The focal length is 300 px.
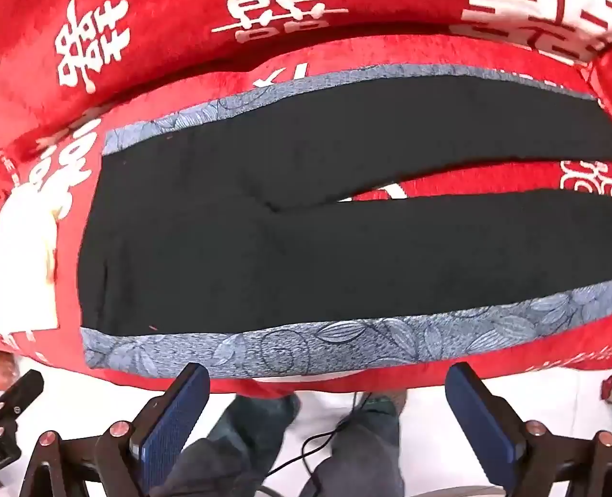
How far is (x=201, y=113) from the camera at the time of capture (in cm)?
37.9

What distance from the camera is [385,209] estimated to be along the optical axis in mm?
287

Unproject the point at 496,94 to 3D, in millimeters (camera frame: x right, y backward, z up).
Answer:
(246, -295, 215)

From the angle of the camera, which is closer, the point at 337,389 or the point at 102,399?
the point at 337,389

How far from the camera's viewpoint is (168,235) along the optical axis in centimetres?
33.0

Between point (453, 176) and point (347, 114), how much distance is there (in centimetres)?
14.0

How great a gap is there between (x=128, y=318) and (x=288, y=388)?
0.742 feet

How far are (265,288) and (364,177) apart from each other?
0.503 ft

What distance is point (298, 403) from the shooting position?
73.7cm

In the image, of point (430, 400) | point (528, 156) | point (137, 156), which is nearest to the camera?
point (528, 156)

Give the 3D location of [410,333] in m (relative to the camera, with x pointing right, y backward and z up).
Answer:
(0.100, -0.261, -0.079)

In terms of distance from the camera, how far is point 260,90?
367 millimetres

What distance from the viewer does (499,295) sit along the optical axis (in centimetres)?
24.6

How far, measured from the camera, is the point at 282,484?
67.9 centimetres

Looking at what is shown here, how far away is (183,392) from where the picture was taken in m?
0.091

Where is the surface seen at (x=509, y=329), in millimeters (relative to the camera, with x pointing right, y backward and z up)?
(208, -241, -78)

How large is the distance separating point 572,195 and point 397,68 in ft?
0.910

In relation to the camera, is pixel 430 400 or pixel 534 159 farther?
pixel 430 400

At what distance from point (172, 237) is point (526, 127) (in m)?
0.461

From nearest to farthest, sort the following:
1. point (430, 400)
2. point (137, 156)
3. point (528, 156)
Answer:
point (528, 156), point (137, 156), point (430, 400)

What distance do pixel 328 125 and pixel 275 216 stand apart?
0.410 ft

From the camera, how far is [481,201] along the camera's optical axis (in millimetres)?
270

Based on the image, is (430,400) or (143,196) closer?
(143,196)
